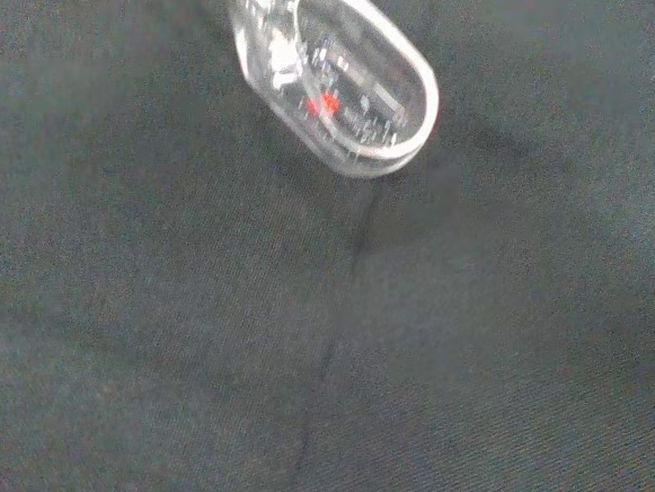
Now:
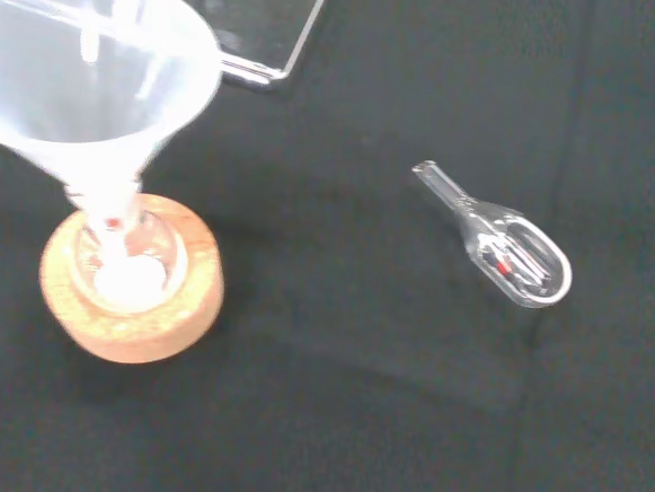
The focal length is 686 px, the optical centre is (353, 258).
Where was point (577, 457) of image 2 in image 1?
[436, 472]
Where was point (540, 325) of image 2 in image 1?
[378, 213]
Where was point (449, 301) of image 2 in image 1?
[200, 170]
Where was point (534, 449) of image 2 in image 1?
[345, 459]
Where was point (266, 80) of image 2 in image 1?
out of view
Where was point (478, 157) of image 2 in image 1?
out of view
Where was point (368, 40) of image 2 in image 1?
out of view
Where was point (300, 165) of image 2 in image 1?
out of view
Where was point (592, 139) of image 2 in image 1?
out of view
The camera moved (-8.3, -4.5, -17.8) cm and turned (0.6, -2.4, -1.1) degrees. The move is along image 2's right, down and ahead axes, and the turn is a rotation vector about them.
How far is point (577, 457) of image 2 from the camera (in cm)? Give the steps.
In image 1: (436, 472)
Lens distortion: small
With the camera's turn undone = (436, 472) rotated by (-0.6, 2.4, 1.1) degrees = (461, 483)
Parallax in x = 461 − 577 = -116 px
Pixels from centre = 461 − 353 = 108 px
Depth = (focal length × move right − pixels from centre × move ahead) ÷ parallax = (686 × (-8.3) − 108 × (-17.8)) ÷ (-116) = (-5693.8 − (-1922.4)) ÷ (-116) = -3771.4 ÷ (-116) = 32.5 cm
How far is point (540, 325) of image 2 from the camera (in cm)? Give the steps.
In image 1: (378, 213)
Lens distortion: small
With the camera's turn undone = (378, 213) rotated by (-0.6, 2.4, 1.1) degrees = (408, 221)
Parallax in x = 408 − 540 = -132 px
Pixels from centre = 408 − 353 = 55 px
Depth = (focal length × move right − pixels from centre × move ahead) ÷ parallax = (686 × (-8.3) − 55 × (-17.8)) ÷ (-132) = (-5693.8 − (-979)) ÷ (-132) = -4714.8 ÷ (-132) = 35.7 cm
